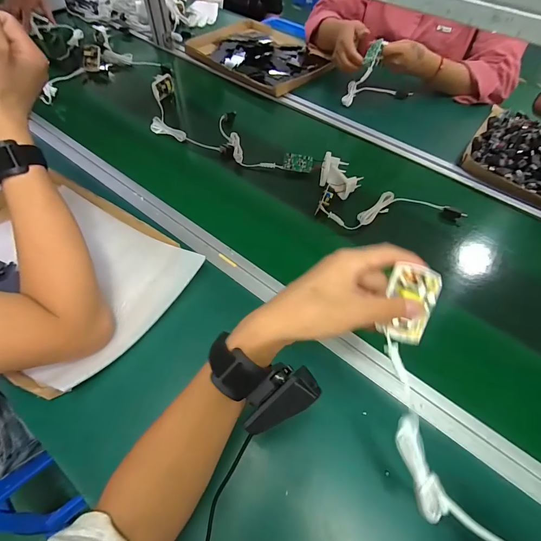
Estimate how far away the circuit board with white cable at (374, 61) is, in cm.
74.9
